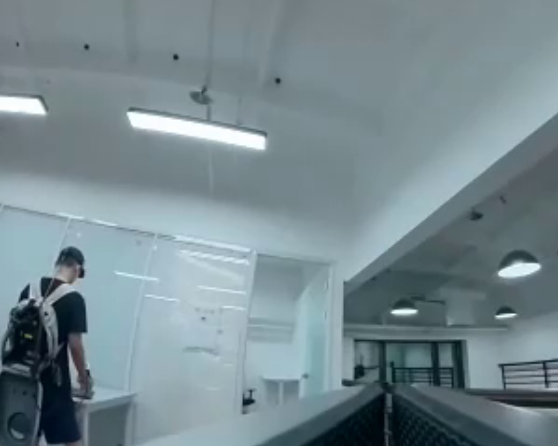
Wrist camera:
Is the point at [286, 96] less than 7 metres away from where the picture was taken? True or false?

True.

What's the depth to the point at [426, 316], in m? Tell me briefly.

Estimated at 5.40 metres.

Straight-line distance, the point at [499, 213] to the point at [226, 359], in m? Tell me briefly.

approx 4.10 metres

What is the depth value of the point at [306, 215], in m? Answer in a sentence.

The depth is 3.79 metres.

